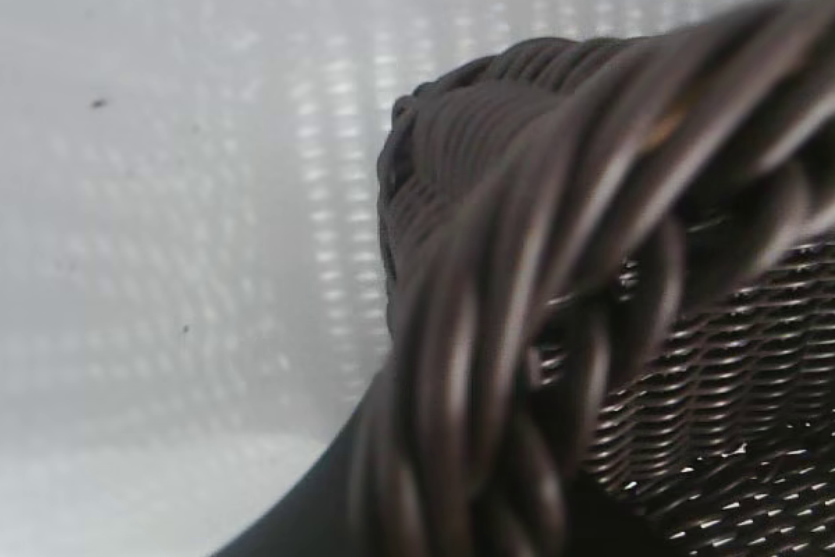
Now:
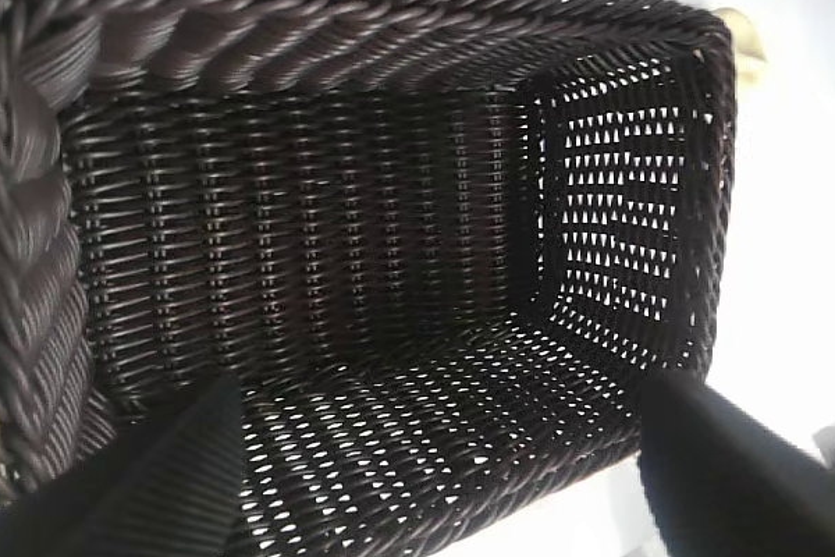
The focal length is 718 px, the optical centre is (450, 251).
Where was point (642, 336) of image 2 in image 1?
out of view
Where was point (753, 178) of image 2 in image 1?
out of view
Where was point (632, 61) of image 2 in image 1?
out of view
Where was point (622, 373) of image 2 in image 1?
out of view
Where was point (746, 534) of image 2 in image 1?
on the gripper
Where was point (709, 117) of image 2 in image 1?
out of view
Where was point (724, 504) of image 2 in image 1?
on the gripper
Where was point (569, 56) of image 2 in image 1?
out of view
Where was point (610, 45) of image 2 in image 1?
out of view
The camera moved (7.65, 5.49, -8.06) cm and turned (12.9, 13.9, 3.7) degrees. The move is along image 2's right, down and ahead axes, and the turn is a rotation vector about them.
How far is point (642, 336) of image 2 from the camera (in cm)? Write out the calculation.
Same point in image 1: out of view, so can't triangulate
Depth ≈ 34.4 cm
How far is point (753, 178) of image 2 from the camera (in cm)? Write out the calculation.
Same point in image 1: out of view, so can't triangulate
Depth ≈ 52.0 cm
